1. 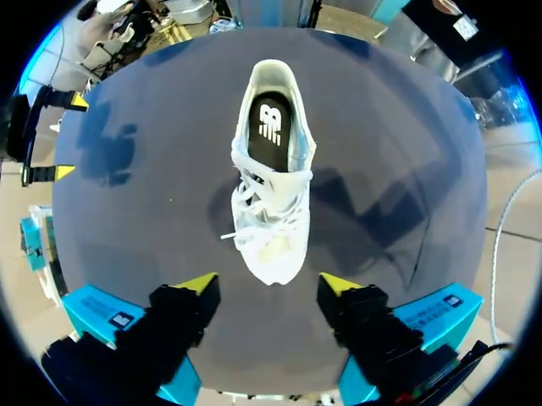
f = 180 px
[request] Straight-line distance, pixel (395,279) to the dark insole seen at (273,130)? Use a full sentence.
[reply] As the crow flies, pixel (395,279) to the dark insole seen at (273,130) is 36.1 cm.
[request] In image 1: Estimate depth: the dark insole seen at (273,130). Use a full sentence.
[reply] Measured from the camera, the dark insole seen at (273,130) is 23.2 cm away.
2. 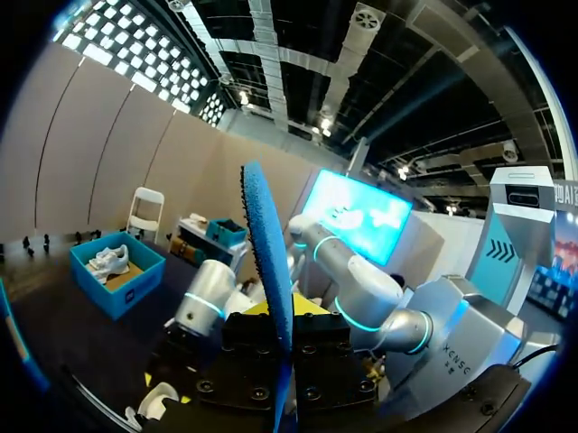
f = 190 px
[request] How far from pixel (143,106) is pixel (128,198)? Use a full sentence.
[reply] In the real scene, pixel (128,198) and pixel (143,106) are separated by 113.5 cm, point to point.
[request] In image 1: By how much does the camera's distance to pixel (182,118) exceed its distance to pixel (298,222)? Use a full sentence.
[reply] The distance from the camera to pixel (182,118) minus the distance to pixel (298,222) comes out to 7.1 cm.
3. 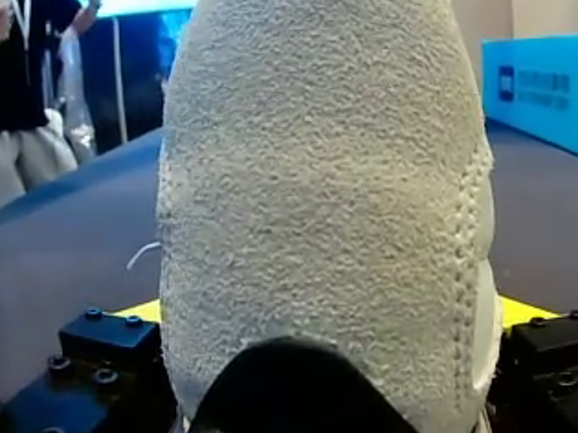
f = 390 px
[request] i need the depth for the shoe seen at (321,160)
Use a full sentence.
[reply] In this image, the depth of the shoe seen at (321,160) is roughly 5.0 cm.
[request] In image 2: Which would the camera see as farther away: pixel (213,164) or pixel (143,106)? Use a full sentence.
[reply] Of pixel (213,164) and pixel (143,106), the camera is farther from pixel (213,164).
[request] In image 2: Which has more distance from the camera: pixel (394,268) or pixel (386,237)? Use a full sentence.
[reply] Between pixel (386,237) and pixel (394,268), the one lying at greater depth is pixel (394,268).
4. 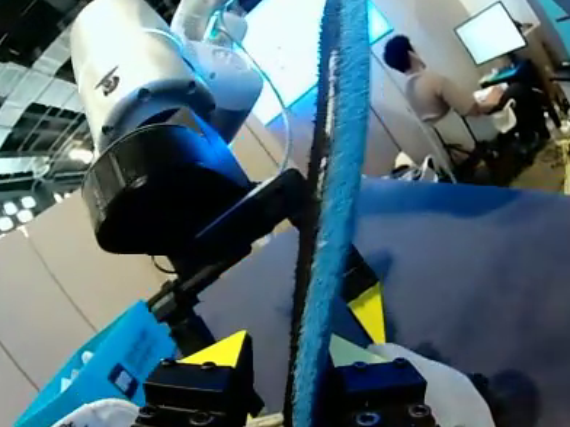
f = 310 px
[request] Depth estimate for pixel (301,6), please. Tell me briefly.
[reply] Pixel (301,6) appears at a camera distance of 149.4 cm.
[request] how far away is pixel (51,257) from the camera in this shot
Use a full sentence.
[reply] The distance between the camera and pixel (51,257) comes out to 195.6 cm.
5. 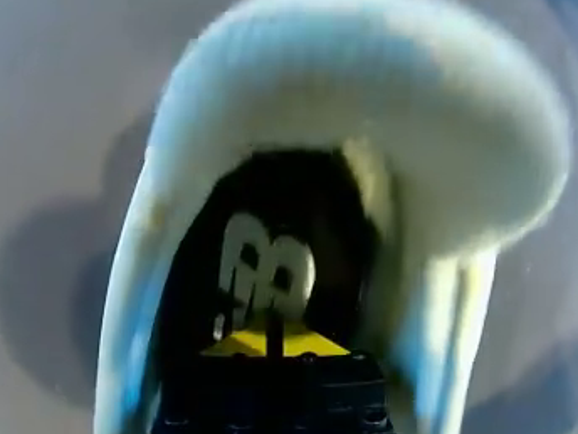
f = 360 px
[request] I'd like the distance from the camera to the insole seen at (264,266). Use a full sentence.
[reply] From the viewpoint of this photo, the insole seen at (264,266) is 10.2 cm away.
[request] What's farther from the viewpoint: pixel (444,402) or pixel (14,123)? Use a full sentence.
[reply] Between pixel (444,402) and pixel (14,123), the greater distance from the camera belongs to pixel (14,123).
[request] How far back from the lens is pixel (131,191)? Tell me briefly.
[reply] The range from the camera to pixel (131,191) is 13.3 cm.
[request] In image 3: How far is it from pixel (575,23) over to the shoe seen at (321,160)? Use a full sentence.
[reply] Between pixel (575,23) and the shoe seen at (321,160), the distance is 221.8 cm.
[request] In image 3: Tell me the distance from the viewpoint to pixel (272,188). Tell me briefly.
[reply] Looking through the camera, pixel (272,188) is about 5.1 cm away.
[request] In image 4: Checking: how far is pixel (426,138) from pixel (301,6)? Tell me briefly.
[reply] distance from pixel (426,138) to pixel (301,6) is roughly 116.0 cm
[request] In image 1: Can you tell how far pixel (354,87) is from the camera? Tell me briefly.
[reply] The distance between the lens and pixel (354,87) is 25.8 cm.
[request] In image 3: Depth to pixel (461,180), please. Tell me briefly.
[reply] Along the camera's viewing axis, pixel (461,180) is 5.2 cm out.
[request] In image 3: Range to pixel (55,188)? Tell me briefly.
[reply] Pixel (55,188) is at a depth of 39.6 cm.
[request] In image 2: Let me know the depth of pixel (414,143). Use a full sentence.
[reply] From where the picture was taken, pixel (414,143) is about 441.8 cm away.
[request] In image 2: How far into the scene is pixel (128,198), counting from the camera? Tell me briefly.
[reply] The distance from the camera to pixel (128,198) is 177.5 cm.
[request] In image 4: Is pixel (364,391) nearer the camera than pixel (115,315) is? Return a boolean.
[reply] true
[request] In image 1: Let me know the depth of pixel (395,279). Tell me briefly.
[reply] The camera sees pixel (395,279) at a depth of 27.7 cm.
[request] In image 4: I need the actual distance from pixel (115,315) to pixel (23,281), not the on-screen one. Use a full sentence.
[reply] Measured point to point, pixel (115,315) and pixel (23,281) are 83.9 cm apart.
